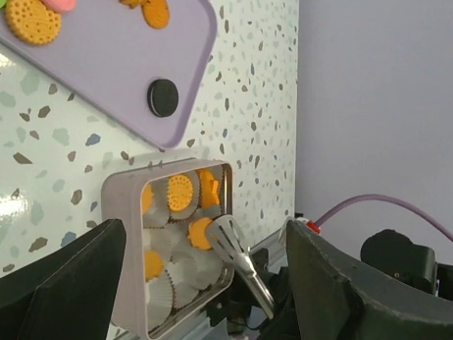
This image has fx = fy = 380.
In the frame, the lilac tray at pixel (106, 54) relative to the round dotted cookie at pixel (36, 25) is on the right.
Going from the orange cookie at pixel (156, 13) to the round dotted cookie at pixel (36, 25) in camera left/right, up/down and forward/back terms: 80 millimeters left, 58 millimeters down and 124 millimeters back.
